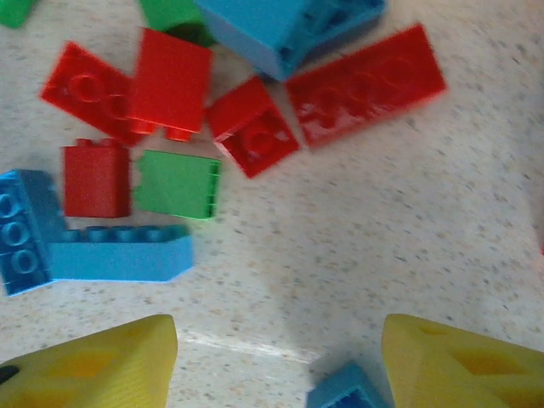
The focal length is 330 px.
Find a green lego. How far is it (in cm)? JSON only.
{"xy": [178, 186], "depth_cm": 16.8}
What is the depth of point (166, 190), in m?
0.170
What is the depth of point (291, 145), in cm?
16.7
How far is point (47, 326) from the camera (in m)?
0.204
